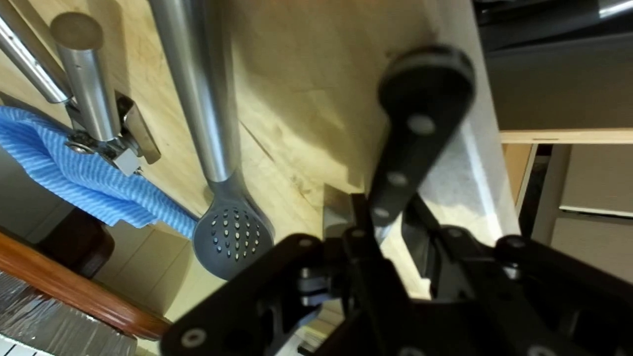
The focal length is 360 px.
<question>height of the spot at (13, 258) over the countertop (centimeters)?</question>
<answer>It's 13.8 cm up.</answer>
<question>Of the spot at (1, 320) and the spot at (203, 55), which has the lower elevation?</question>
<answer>It's the spot at (203, 55).</answer>
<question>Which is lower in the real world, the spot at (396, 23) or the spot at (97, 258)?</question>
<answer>The spot at (396, 23) is lower.</answer>
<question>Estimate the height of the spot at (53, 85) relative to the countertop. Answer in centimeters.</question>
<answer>It's 2.3 cm up.</answer>
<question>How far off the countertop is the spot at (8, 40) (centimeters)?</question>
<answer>It's 2.4 cm up.</answer>
